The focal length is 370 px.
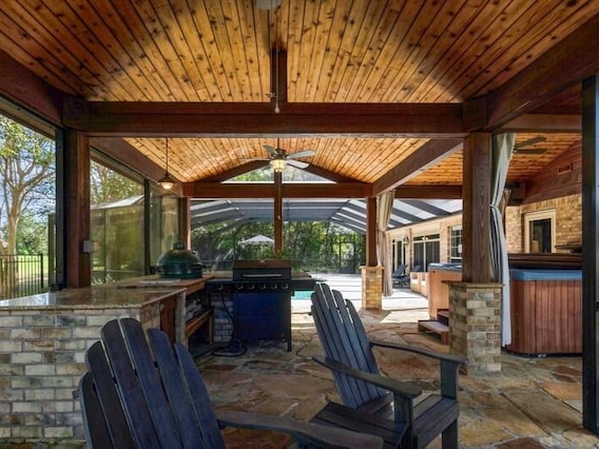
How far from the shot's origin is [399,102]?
12.9 ft

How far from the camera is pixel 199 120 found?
3.72 metres

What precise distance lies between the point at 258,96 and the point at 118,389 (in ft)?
12.0

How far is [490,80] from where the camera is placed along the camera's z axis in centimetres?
342

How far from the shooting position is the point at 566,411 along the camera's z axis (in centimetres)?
296

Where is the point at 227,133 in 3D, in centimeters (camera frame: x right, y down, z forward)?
(-73, -93, 375)

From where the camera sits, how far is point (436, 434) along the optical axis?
1769mm

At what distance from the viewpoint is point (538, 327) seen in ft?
14.2

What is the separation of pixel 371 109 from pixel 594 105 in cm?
178

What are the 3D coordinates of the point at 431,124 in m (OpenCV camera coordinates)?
(1.35, -1.02, 3.83)

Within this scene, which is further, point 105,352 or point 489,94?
point 489,94

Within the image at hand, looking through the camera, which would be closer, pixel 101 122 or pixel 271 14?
pixel 271 14

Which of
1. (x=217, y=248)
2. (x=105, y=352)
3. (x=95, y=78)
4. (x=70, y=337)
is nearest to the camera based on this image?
(x=105, y=352)

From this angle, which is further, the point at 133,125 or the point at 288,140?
the point at 288,140

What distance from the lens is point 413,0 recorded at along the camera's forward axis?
2558 mm

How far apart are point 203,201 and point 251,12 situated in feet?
22.9

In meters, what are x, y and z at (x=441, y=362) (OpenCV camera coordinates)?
(0.80, 0.78, 2.11)

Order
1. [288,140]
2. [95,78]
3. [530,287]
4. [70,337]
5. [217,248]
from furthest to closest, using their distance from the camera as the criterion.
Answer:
[217,248]
[288,140]
[530,287]
[95,78]
[70,337]

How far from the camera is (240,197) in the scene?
25.7ft

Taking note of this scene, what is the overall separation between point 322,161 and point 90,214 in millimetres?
4629

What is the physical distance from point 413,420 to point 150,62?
334cm

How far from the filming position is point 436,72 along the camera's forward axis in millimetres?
3402

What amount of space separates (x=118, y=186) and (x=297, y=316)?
12.4 ft
